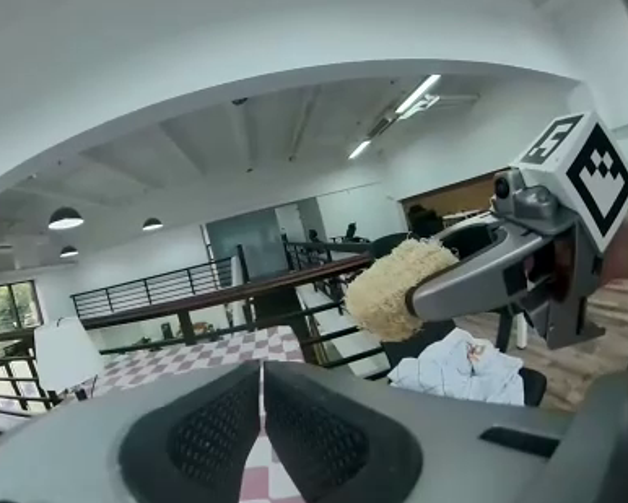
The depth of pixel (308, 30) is four feet.
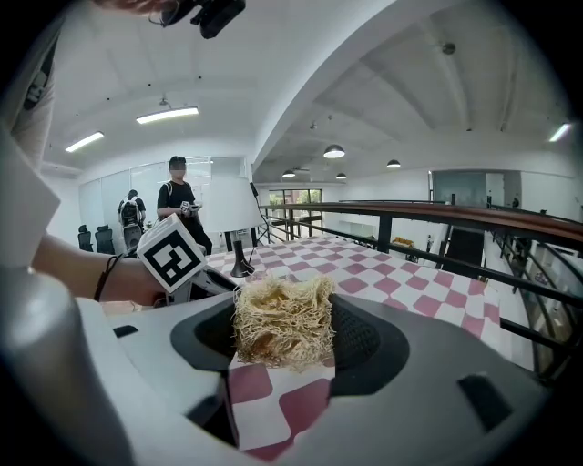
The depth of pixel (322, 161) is nineteen feet.
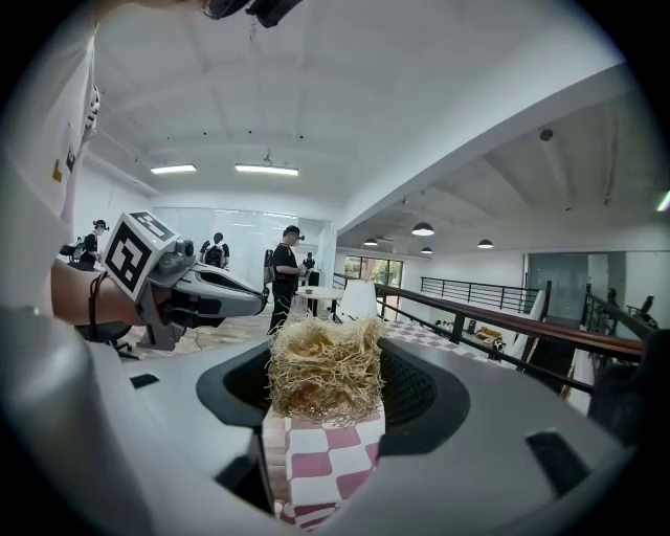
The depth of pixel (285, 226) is thirteen feet.
